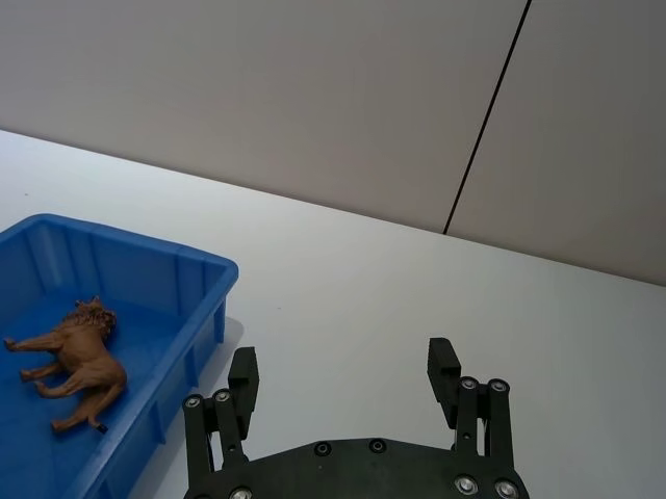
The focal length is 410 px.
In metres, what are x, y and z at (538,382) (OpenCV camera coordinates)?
(0.192, 0.122, 0.376)

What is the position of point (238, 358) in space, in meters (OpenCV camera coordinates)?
(-0.037, 0.044, 0.167)

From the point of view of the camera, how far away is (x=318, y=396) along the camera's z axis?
12.81 inches

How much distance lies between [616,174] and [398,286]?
0.987ft

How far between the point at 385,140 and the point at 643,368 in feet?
1.233

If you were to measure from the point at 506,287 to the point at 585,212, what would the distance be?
154mm

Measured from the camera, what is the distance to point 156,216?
1.585 feet

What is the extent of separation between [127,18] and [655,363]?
71.2 centimetres

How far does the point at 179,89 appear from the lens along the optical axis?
1.731ft

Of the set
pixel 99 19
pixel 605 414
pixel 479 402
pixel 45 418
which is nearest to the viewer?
pixel 479 402

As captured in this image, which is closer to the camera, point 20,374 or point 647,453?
point 20,374

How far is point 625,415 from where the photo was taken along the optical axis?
1.183ft

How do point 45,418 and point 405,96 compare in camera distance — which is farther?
point 405,96

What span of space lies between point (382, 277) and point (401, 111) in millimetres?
203

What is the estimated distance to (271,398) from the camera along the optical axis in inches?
12.49

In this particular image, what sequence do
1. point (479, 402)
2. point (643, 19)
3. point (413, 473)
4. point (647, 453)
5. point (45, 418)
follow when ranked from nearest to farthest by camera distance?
point (413, 473) → point (479, 402) → point (45, 418) → point (647, 453) → point (643, 19)

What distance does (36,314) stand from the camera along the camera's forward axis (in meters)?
0.333

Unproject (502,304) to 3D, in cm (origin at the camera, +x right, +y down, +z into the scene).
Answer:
(19.2, 6.1, 45.9)

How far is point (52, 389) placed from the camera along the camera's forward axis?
0.885 feet

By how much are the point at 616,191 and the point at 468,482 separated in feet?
1.718

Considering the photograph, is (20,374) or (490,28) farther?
(490,28)

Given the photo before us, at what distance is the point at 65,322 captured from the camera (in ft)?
0.967

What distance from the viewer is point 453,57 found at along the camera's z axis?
0.455 meters
